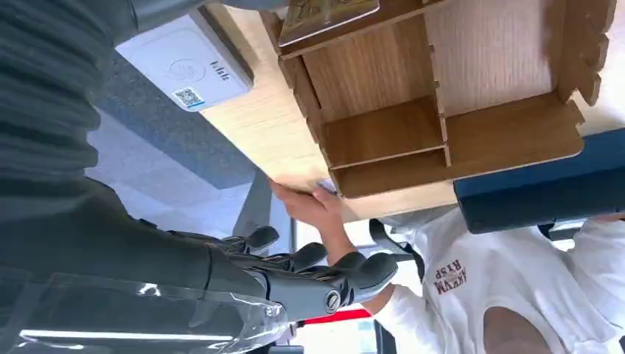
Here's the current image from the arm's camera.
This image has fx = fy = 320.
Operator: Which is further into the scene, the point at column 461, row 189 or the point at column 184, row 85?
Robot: point at column 461, row 189
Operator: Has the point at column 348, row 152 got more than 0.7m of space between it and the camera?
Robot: no
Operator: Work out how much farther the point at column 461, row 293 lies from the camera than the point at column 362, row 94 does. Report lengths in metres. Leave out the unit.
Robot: 0.501
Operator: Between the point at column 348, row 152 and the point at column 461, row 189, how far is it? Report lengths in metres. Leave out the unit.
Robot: 0.337
